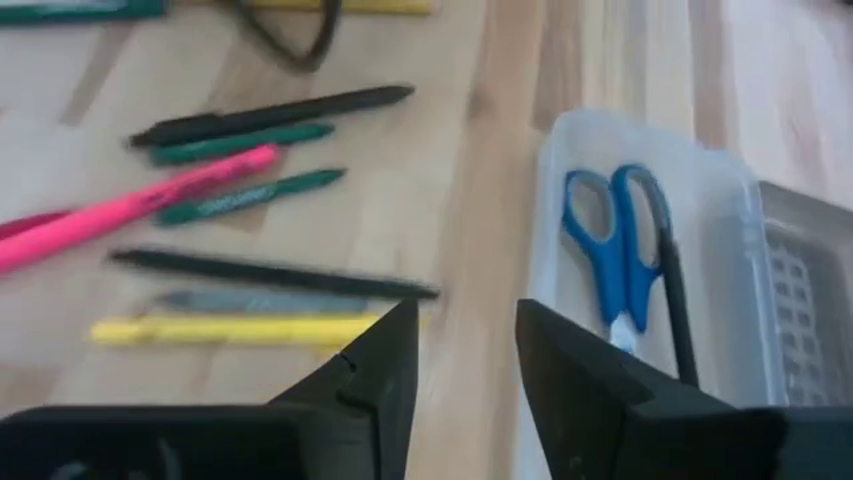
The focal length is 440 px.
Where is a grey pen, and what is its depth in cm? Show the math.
Position in the image: (232, 300)
Endpoints: (155, 301), (367, 301)
Size in pixels = 367 − 155 = 212 px
True size ≈ 9.1 cm
Distance from the camera = focal length × true size ÷ size in pixels = 440 × 9.1 ÷ 212 = 18.9 cm
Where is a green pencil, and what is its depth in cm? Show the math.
Position in the image: (208, 148)
Endpoints: (150, 159), (333, 128)
Size in pixels = √((333 − 150)² + (159 − 128)²) = 186 px
True size ≈ 8.6 cm
Distance from the camera = focal length × true size ÷ size in pixels = 440 × 8.6 ÷ 186 = 20.3 cm
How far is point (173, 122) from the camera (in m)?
0.204
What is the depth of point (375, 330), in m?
0.086
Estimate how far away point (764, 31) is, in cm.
38.5
